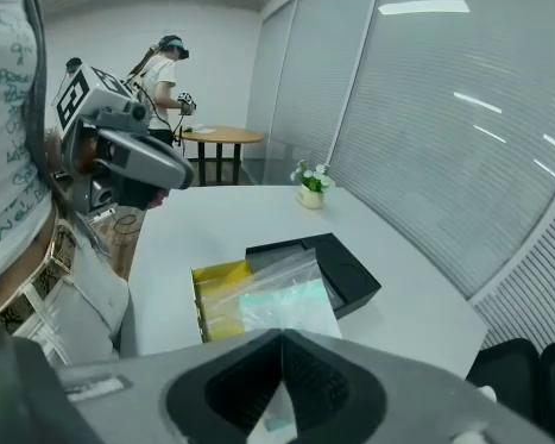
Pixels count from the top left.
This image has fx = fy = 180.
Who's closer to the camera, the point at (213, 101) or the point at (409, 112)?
the point at (409, 112)
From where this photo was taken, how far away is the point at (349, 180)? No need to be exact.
108 centimetres
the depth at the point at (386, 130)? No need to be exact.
81 centimetres
